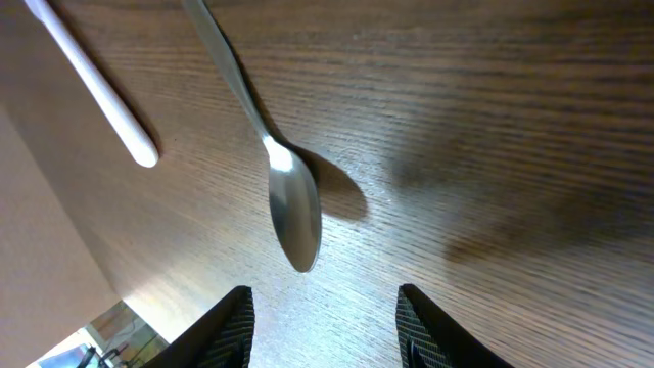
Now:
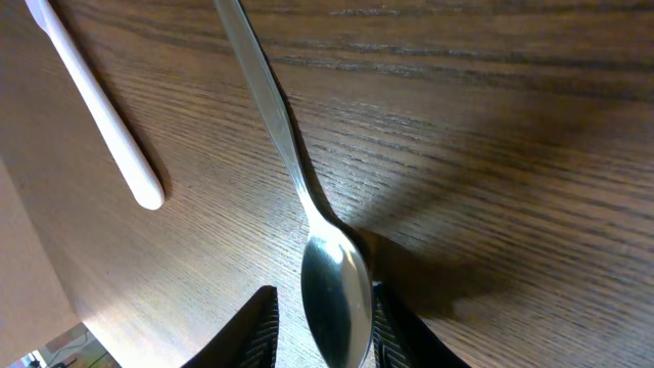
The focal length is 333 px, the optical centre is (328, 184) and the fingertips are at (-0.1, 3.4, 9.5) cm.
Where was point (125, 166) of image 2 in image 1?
[123, 133]
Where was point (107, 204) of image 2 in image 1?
[119, 176]
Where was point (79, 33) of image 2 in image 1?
[68, 16]
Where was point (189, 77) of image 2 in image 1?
[154, 37]
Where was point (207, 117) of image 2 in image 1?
[175, 70]
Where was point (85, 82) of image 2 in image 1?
[81, 63]
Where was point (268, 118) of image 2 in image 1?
[217, 59]
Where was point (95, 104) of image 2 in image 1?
[92, 82]
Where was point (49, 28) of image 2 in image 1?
[43, 16]
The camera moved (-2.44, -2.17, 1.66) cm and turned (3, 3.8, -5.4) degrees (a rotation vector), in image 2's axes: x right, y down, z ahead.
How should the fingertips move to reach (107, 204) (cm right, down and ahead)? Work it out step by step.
In image 1: (119, 176)
Lens distortion: small
Corrected for the turn = (119, 176) rotated by (-3, -3.8, 5.4) degrees = (88, 172)
Parallax in y = 172 − 204 = -32 px
Pixels from centre = 172 − 184 = -12 px
Depth = (focal length × move down − pixels from centre × move ahead) / parallax = (333 × (-2.17) − (-12) × 1.66) / (-32) = (-722.61 − (-19.92)) / (-32) = -702.69 / (-32) = 22.0 cm
Right of the camera = (x − centre x) × depth / focal length = (107 − 328) × 22.0 / 333 = -14.6 cm
Down from the camera = (y − centre y) × depth / focal length = (204 − 184) × 22.0 / 333 = 1.3 cm
Offset = (right, down, depth) − fingertips = (-14.6, 1.3, 22.0) − (-0.1, 3.4, 9.5) = (-14.5, -2.1, 12.5) cm
If I closed now, would that point be between the fingertips? no
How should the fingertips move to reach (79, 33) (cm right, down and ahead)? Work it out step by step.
In image 1: (68, 16)
Lens distortion: small
Corrected for the turn = (68, 16) rotated by (-3, -3.8, 5.4) degrees = (55, 4)
Parallax in y = 4 − 33 = -29 px
Pixels from centre = 4 − 184 = -180 px
Depth = (focal length × move down − pixels from centre × move ahead) / parallax = (333 × (-2.17) − (-180) × 1.66) / (-29) = (-722.61 − (-298.8)) / (-29) = -423.81 / (-29) = 14.6 cm
Right of the camera ≈ -11.1 cm
Down from the camera ≈ -6.7 cm
Offset = (right, down, depth) − fingertips = (-11.1, -6.7, 14.6) − (-0.1, 3.4, 9.5) = (-11.0, -10.1, 5.1) cm
If I closed now, would that point be between the fingertips? no
